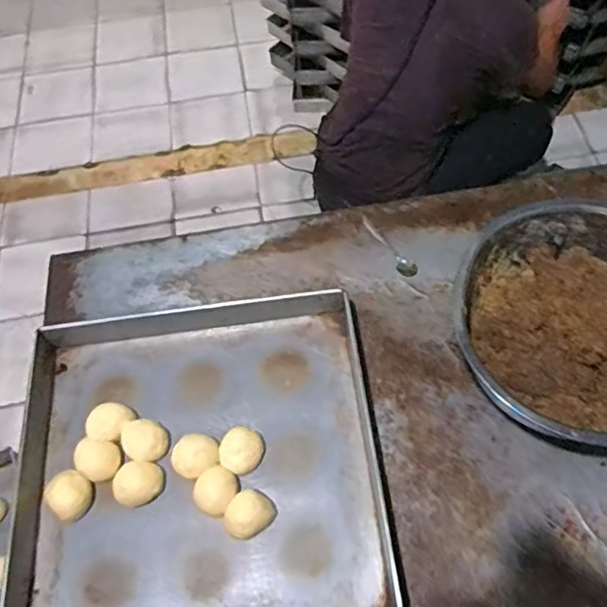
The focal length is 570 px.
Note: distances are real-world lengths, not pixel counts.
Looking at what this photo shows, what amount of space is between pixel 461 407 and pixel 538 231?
0.28m

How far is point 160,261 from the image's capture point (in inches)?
37.09

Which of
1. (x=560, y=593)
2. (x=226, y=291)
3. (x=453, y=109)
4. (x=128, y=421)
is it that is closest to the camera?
(x=560, y=593)

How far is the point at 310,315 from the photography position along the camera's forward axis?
0.84 m

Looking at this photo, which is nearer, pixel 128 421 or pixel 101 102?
pixel 128 421

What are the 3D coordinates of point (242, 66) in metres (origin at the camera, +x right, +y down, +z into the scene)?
(-0.232, -0.917, 2.257)

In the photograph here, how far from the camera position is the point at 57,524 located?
719 mm

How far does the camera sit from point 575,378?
2.378 feet

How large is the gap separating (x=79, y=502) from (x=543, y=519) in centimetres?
60.1

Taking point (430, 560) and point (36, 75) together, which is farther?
point (36, 75)

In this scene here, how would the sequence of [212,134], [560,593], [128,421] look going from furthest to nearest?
[212,134]
[128,421]
[560,593]

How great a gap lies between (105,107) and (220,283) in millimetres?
1790

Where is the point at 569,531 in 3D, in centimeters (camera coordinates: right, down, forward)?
(34.3, 29.4, 70.6)

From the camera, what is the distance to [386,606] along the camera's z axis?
0.68m

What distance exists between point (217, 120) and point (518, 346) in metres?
1.81

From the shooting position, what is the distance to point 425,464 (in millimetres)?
758

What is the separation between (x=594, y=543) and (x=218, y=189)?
147.3 centimetres

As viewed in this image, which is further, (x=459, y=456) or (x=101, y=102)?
(x=101, y=102)

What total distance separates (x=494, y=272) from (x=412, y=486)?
329mm

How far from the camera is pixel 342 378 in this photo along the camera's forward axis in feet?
2.63

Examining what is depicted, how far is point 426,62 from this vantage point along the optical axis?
134.1cm

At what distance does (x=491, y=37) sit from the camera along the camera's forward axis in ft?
4.33

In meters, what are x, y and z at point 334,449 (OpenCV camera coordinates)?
(0.043, 0.198, 0.761)
